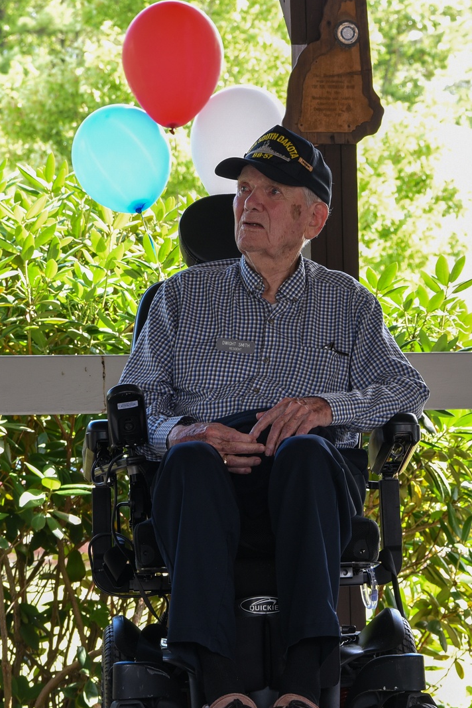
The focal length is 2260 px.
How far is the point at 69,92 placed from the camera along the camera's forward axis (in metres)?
24.5

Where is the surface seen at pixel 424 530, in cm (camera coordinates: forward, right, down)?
(629, 53, 49)

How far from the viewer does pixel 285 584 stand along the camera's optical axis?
3.42 meters

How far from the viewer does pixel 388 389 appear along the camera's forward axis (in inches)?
160

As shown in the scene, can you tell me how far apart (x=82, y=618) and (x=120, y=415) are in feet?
7.75

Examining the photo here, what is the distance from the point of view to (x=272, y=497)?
3.52 metres

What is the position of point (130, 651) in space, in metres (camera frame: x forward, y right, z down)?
(3.81, -0.18, 0.50)

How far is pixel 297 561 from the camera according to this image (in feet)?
11.2

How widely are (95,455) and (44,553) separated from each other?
6.48 ft

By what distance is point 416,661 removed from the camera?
3.58 meters

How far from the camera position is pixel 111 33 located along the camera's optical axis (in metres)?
24.8

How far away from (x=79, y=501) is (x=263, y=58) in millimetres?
18246

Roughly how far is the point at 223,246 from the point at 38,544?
1.37 m

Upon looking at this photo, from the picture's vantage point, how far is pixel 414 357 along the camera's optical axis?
5.25 metres

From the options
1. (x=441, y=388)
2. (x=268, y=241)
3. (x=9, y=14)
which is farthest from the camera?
(x=9, y=14)

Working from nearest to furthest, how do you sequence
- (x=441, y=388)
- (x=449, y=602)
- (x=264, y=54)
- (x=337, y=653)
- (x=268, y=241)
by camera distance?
(x=337, y=653), (x=268, y=241), (x=441, y=388), (x=449, y=602), (x=264, y=54)

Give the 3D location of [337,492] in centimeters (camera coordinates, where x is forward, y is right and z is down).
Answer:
(359, 16, 22)

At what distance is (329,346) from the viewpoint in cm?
426

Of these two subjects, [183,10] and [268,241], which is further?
[183,10]

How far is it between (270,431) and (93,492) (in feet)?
1.30

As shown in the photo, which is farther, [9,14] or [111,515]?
[9,14]

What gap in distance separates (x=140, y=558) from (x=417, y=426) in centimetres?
55

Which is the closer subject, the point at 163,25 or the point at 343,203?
the point at 343,203
